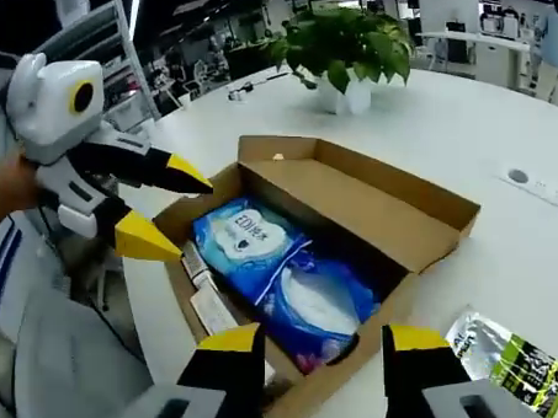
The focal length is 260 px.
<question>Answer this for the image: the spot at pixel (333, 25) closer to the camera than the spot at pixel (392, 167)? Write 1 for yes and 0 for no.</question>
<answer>0</answer>
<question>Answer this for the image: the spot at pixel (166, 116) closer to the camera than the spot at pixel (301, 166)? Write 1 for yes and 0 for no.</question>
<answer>0</answer>
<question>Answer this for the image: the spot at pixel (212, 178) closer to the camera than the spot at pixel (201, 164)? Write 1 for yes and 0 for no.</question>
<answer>1</answer>
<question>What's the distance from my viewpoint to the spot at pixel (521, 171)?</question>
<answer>29.7 centimetres</answer>
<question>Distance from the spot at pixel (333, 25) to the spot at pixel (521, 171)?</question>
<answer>47.1 centimetres</answer>
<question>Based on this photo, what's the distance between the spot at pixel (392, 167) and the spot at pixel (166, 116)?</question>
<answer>148.0 centimetres</answer>
